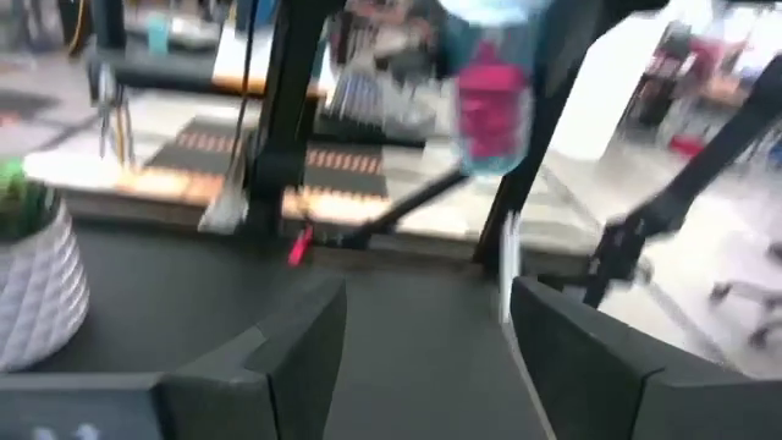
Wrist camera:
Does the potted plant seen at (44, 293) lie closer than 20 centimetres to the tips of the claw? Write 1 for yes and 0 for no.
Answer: 0
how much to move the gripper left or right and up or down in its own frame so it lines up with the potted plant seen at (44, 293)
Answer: 32.4 centimetres left, then 12.3 centimetres down
